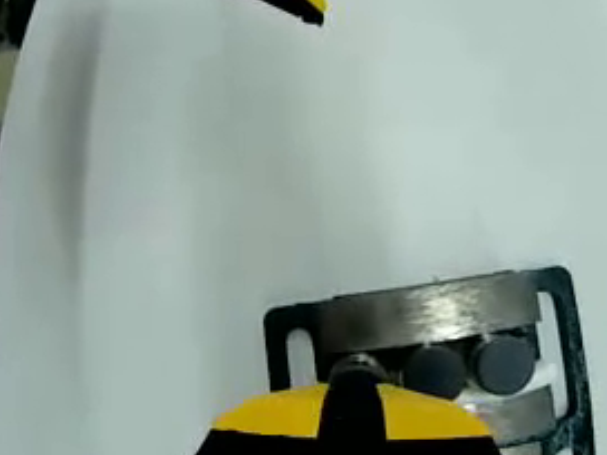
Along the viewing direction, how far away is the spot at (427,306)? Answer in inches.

About 6.4 inches.

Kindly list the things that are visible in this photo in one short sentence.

The photo shows a black frame with metal strips, small dark round pieces, yellow and black gripper parts, and a pale surface.

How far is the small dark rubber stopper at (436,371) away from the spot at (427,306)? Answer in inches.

About 1.2 inches.

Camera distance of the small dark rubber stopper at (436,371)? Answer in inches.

About 5.5 inches.

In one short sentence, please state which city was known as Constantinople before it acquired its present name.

The city formerly known as Constantinople is Istanbul.

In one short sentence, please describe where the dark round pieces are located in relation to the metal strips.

The dark round pieces are situated between the two metal strips.

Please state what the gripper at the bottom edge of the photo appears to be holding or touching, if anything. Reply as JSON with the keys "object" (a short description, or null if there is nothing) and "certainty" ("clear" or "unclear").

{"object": "a small dark cylindrical piece", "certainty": "unclear"}

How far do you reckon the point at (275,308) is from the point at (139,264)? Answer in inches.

About 3.0 inches.

